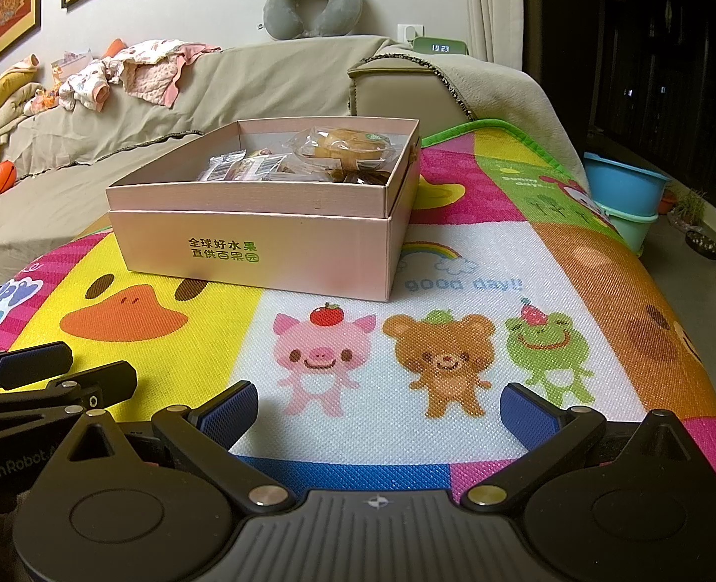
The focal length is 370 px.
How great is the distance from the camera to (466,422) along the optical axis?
14.1cm

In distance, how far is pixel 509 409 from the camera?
0.130 meters

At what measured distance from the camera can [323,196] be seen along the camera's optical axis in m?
0.179

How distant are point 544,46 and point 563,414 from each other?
2.716ft

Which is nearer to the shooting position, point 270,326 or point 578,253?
point 270,326

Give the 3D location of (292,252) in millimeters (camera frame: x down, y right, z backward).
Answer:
(-21, -36, -200)

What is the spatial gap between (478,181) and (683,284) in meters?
1.410

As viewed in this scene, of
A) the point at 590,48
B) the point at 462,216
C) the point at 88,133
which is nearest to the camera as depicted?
the point at 462,216

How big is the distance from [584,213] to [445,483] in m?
0.305

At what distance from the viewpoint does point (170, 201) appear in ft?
0.655

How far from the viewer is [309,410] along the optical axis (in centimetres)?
15.1

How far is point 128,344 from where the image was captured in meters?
0.184

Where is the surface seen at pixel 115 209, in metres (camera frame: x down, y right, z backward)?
(-0.057, -0.169, -0.214)

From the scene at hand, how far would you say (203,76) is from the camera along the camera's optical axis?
0.952 metres

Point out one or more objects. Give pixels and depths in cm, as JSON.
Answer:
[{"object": "mat", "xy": [423, 281], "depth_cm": 22.2}, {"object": "box", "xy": [253, 251], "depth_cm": 20.5}, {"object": "bun", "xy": [346, 149], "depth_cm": 25.9}]

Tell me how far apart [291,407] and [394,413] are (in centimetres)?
4.4

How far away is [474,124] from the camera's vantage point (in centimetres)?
42.1

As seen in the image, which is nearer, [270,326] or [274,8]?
[270,326]
